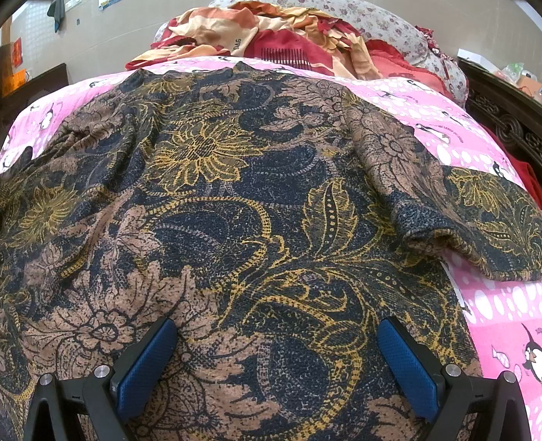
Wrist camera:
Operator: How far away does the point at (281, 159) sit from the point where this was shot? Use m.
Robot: 0.16
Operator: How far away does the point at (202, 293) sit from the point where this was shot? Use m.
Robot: 0.10
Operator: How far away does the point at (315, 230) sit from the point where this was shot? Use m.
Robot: 0.13
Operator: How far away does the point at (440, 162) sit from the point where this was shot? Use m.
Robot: 0.19
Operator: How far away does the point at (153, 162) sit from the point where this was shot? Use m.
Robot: 0.15
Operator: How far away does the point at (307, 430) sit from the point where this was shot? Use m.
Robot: 0.06
